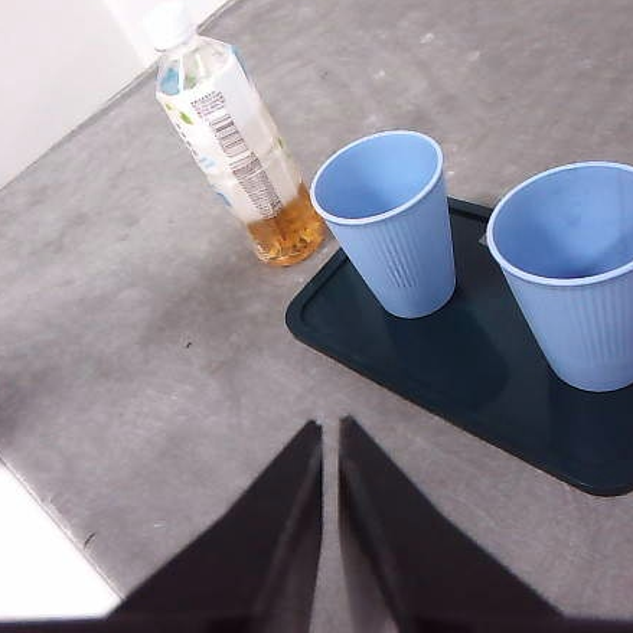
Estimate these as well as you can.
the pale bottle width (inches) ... 2.4
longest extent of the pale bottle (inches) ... 8.2
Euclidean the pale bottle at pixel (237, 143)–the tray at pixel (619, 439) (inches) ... 11.5
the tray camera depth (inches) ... 13.4
